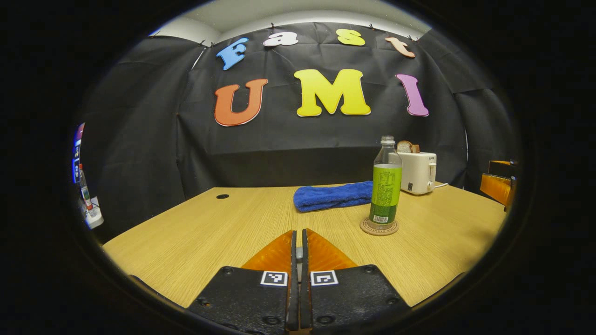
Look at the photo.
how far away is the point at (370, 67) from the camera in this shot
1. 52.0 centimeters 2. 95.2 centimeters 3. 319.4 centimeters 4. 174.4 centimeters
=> 1. 52.0 centimeters
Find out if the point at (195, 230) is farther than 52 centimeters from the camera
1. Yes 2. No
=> 2. No
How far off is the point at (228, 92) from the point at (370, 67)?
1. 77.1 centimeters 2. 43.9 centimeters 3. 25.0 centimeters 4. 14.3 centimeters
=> 1. 77.1 centimeters
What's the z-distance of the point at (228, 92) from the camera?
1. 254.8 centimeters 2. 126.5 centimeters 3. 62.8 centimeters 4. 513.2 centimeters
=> 3. 62.8 centimeters
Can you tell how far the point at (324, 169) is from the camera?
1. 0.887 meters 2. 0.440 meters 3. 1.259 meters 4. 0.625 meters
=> 4. 0.625 meters
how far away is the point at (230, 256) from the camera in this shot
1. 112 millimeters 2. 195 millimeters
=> 2. 195 millimeters
